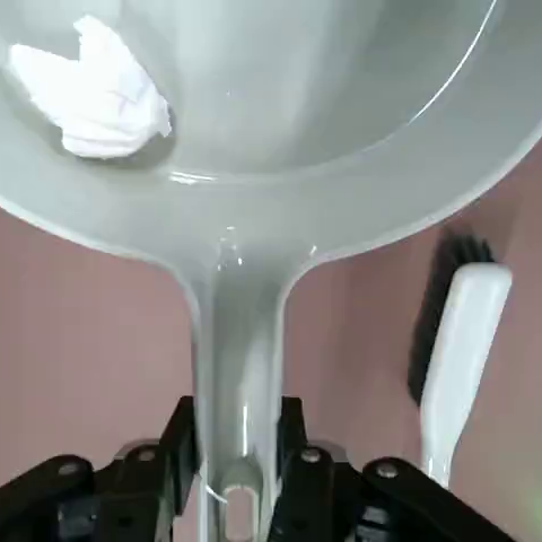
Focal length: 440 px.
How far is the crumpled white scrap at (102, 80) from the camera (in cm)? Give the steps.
True size ≈ 4.0 cm
Opposite edges: (48, 119), (134, 59)
Apparent size = √((134 − 48)² + (119 − 59)²) = 105 px
Depth = focal length × true size ÷ apparent size = 440 × 4.0 ÷ 105 = 16.8 cm
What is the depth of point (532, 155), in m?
0.305
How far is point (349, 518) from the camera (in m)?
0.099
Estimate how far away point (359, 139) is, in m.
0.178
